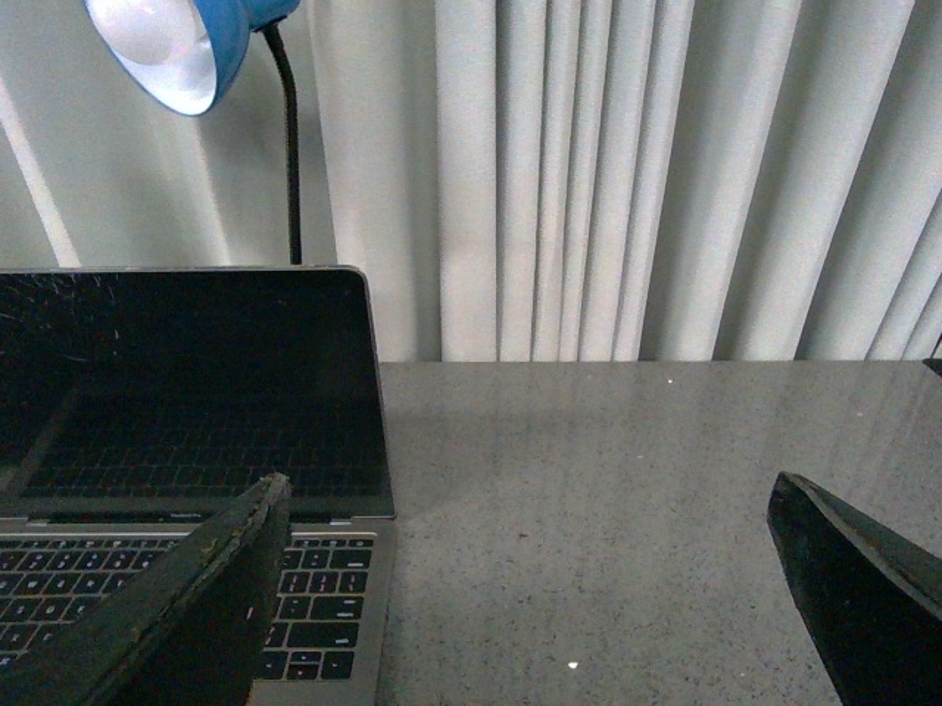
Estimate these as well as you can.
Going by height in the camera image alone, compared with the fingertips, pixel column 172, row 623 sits lower.
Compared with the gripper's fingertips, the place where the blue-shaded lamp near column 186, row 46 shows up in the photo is higher.
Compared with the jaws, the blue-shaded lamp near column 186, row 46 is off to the left.
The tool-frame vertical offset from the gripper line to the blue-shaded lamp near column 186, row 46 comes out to 58 mm up.
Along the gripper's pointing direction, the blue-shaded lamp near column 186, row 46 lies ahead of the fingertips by 332 mm.
